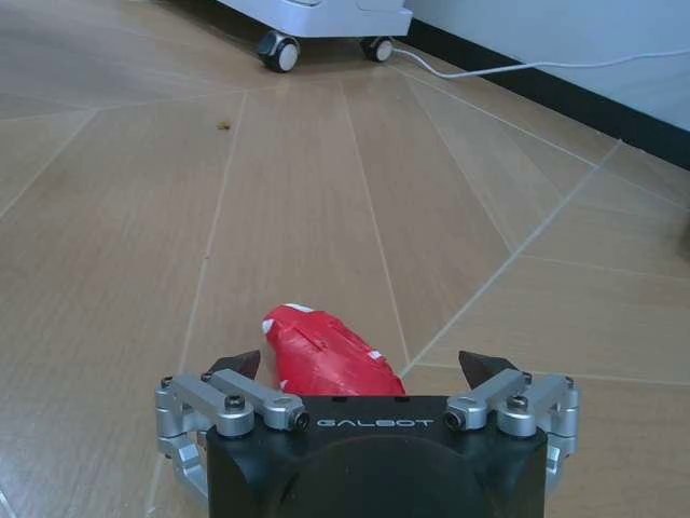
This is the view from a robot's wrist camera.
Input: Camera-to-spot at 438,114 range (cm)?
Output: About 68.1 centimetres from the camera.
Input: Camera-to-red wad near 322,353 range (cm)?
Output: About 22.2 centimetres from the camera.
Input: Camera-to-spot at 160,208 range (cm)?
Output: About 33.6 centimetres from the camera.
